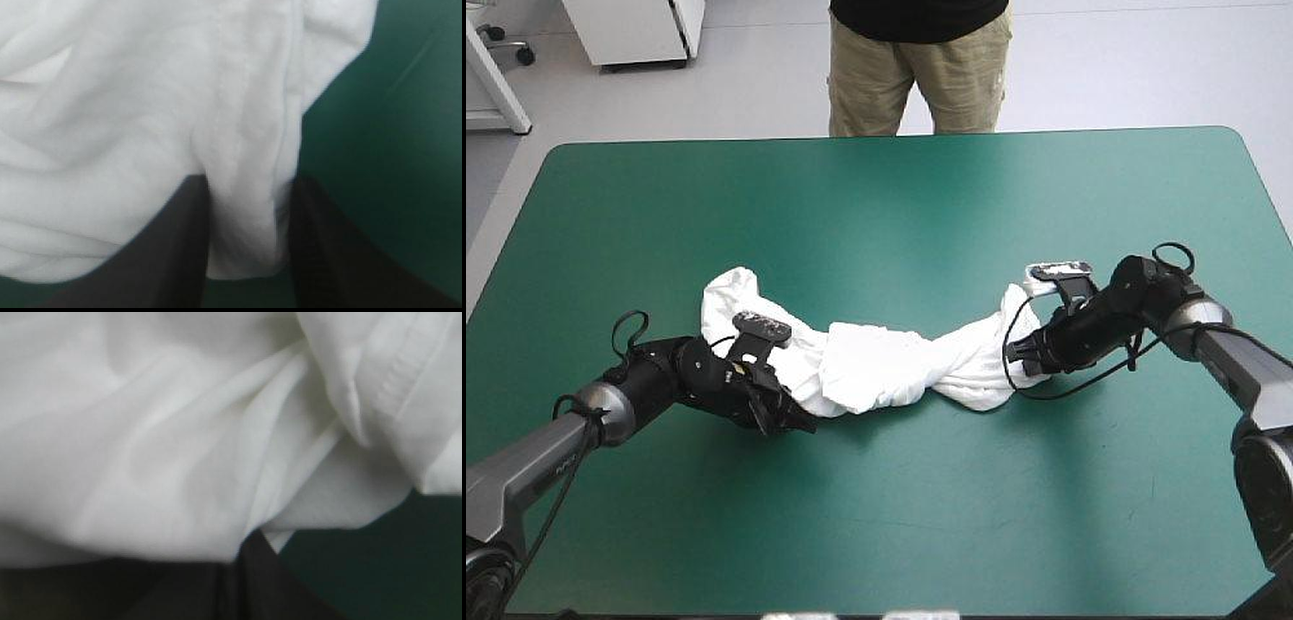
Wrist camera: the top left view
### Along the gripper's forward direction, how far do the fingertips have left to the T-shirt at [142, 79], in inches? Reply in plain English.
Ignoring sideways offset, the T-shirt at [142, 79] is ahead of the fingertips along the gripper's axis by 0.6 in.

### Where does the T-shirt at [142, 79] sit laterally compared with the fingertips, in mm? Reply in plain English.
Measured left/right from the fingertips, the T-shirt at [142, 79] sits 31 mm to the left.

